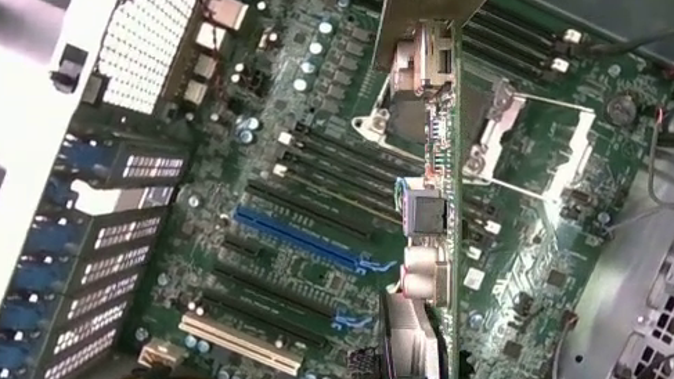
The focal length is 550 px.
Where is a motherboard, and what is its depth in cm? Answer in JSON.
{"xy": [277, 257], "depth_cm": 37.5}
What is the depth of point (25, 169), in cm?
22.0
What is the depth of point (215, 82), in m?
0.36
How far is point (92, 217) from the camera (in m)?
0.27
